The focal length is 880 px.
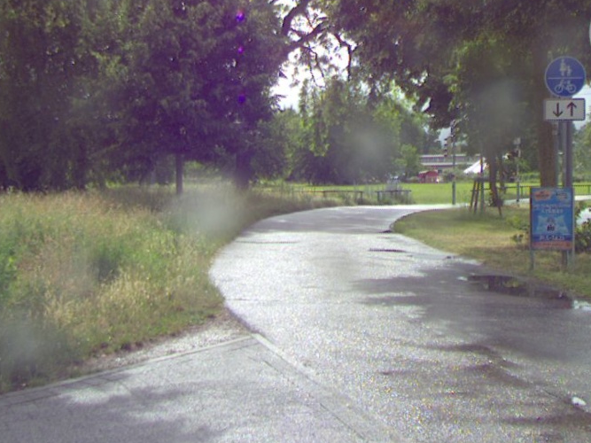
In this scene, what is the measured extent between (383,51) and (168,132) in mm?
12772

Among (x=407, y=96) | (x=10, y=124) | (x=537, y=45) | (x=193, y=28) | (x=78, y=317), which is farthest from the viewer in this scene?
(x=407, y=96)

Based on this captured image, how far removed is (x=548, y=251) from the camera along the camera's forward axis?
15.4m

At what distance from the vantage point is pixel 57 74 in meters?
28.9

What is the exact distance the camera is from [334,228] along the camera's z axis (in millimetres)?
21575

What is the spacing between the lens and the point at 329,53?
1310 inches

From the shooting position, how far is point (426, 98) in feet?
112

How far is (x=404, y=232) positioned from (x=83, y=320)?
13.4 m

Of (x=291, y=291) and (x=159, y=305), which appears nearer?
(x=159, y=305)

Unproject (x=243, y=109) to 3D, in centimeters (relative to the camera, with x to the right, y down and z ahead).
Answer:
(-169, -340, 2769)

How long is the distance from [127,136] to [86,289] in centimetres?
1605

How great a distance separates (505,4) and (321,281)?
17.1 ft

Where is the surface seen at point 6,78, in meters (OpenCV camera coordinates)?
(-9.65, -4.57, 28.55)

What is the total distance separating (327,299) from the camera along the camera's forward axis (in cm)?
982

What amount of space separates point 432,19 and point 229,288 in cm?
585

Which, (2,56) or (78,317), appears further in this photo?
(2,56)

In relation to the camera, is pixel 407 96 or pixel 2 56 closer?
pixel 2 56

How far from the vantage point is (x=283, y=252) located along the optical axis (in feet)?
51.0

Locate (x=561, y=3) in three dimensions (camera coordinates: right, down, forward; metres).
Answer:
(4.07, -3.24, 13.72)

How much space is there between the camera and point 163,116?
86.7 feet

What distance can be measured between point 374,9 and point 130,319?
369 inches

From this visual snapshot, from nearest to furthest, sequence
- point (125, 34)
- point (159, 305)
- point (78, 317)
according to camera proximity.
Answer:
point (78, 317), point (159, 305), point (125, 34)

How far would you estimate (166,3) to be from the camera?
25325 mm
